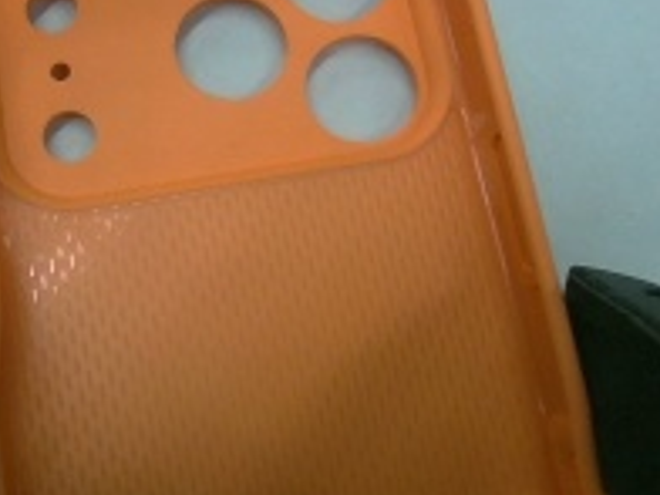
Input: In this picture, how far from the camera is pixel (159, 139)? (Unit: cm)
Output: 9.4 cm
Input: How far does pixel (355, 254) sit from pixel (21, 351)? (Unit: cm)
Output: 4.3 cm
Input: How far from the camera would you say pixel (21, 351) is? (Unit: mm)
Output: 84 mm
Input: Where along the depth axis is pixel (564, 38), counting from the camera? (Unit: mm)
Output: 125 mm
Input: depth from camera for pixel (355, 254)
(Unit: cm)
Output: 9.4 cm
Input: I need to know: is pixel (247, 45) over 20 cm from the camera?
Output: No
